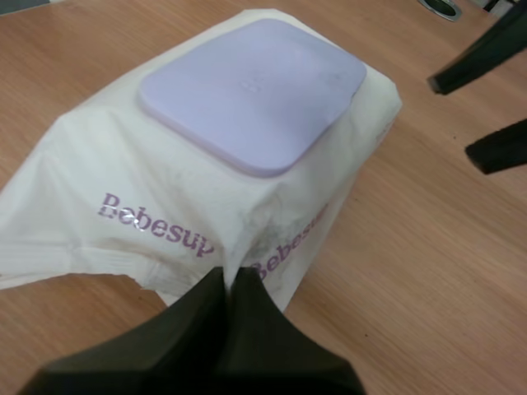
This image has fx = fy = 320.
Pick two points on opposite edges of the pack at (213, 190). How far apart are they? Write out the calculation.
Actual size ≈ 13.4 cm
Edge pixels: (73, 110), (317, 251)
Size in the image = √((317 - 73)² + (251 - 110)²) = 282 px
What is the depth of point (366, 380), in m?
0.169
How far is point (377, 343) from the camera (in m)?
0.181
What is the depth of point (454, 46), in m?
0.427
